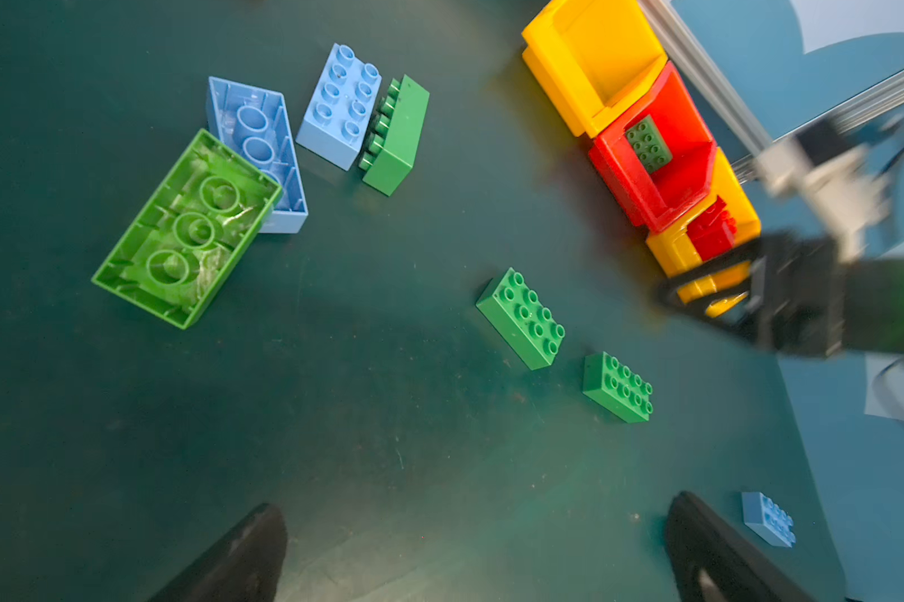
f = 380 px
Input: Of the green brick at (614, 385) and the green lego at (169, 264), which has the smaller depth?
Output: green lego
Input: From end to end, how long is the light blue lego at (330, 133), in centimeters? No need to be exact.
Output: 6
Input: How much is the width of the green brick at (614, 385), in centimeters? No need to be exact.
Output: 4
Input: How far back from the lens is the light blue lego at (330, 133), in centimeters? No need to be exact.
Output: 21
